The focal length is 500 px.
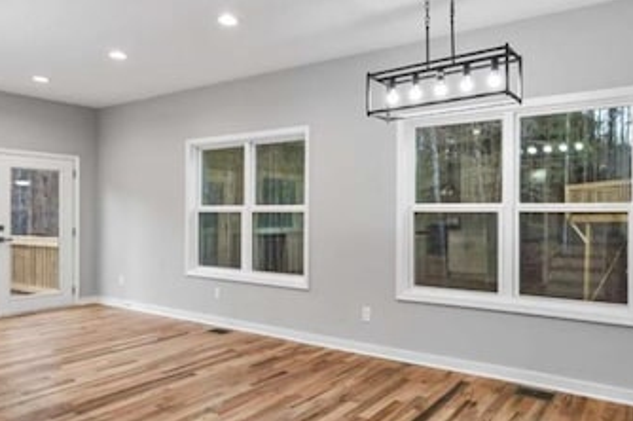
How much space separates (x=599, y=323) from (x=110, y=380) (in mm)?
3552

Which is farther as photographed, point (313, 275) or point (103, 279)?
point (103, 279)

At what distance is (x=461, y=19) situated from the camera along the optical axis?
3.61m

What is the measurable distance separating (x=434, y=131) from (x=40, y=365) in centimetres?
377

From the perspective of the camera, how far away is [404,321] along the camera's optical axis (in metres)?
4.19

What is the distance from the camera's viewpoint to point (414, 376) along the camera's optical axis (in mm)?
3794

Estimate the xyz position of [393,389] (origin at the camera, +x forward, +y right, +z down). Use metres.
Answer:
(3.53, 0.57, 1.29)

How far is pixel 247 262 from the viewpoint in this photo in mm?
5611

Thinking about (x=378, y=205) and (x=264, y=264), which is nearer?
(x=378, y=205)

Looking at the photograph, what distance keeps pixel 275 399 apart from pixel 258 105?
3.08 metres

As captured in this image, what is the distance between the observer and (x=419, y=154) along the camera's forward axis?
14.0ft

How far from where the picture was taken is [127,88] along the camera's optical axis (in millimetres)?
6150

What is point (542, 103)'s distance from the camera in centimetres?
342

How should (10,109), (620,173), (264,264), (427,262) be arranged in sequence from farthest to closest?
(10,109) > (264,264) > (427,262) > (620,173)

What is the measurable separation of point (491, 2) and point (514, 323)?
7.63ft

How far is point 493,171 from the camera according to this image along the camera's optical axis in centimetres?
380

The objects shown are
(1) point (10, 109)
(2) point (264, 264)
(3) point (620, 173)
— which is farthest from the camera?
(1) point (10, 109)

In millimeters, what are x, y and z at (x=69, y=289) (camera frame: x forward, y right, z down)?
(7016, -3155, 1027)

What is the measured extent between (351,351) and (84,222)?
4.46 meters

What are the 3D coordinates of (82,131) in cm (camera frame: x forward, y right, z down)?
(719, -308, -106)

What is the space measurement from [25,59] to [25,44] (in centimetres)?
52

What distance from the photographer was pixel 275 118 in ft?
17.0
